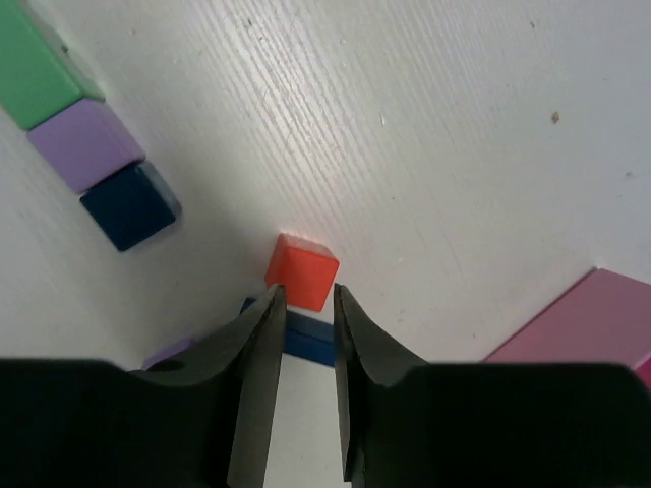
is the dark blue block at column 132, row 203 left or right of the red block at column 303, row 264 in this picture? Answer in JSON.
Answer: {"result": "left"}
In the photo, compared with the purple cube at column 84, row 141, is the red block at column 303, row 264 down or up? Answer in JSON.
Answer: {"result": "down"}
Which side of the image would the purple cube at column 84, row 141 move toward on its way to the slanted blue block at column 308, row 336, the left or the right? Answer in JSON.
Answer: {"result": "right"}
As the frame is displayed, does the dark blue block at column 132, row 203 sit down or up from the slanted blue block at column 308, row 336? Answer in JSON.
Answer: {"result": "up"}
